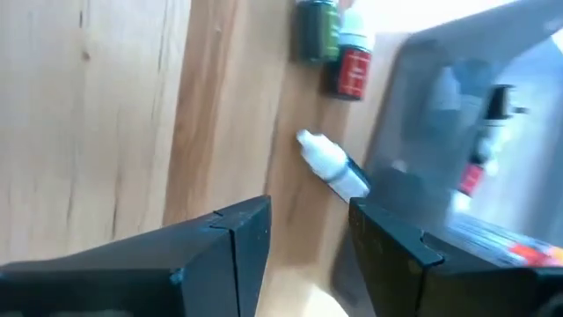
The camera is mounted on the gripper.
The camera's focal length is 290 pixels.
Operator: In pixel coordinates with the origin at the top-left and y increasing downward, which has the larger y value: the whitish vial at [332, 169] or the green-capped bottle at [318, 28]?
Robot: the whitish vial
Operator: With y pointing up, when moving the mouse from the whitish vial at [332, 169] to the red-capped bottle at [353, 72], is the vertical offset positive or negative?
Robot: positive
